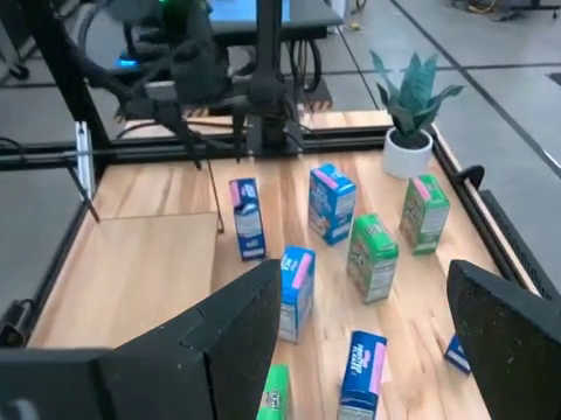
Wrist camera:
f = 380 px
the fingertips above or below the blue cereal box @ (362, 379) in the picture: above
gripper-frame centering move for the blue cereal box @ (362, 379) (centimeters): 2.0 right, 23.5 down
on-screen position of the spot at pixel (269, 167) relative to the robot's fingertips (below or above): above
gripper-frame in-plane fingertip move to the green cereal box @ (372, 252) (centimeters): 4.3 right, 17.8 down
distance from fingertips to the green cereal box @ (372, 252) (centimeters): 41.4
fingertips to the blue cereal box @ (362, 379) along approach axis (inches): 7.9
